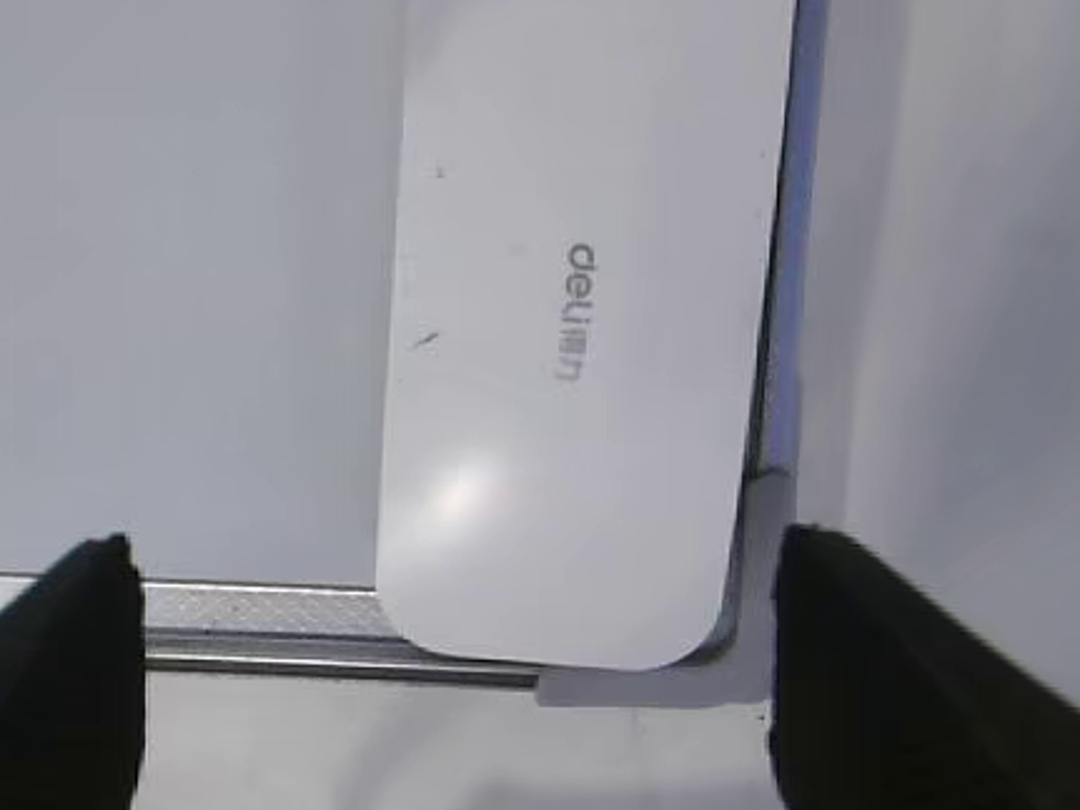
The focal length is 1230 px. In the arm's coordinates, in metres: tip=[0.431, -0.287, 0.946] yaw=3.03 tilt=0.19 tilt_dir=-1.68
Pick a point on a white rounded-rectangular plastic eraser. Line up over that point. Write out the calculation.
White rounded-rectangular plastic eraser: at (600, 33)
Spot straight below the gripper: (442, 375)
Offset right in the image: about 0.026 m
Offset up in the image: about 0.056 m
Image right, in the arm's axes = (cos(yaw), sin(yaw)) = (cos(3.03), sin(3.03)) = (-0.994, 0.111)
Image up, in the arm's axes = (-sin(yaw), cos(yaw)) = (-0.111, -0.994)
Move = offset right * image right + offset up * image up = 0.026 * (-0.994, 0.111) + 0.056 * (-0.111, -0.994) = (-0.032, -0.053) m
New position = tip + move = (0.431, -0.287) + (-0.032, -0.053) = (0.399, -0.340) m
Distance to move = sqrt((-0.032)^2 + (-0.053)^2) = 0.062 m
Lined up to begin with (within 0.02 m)? 0.062 >= 0.02, so no
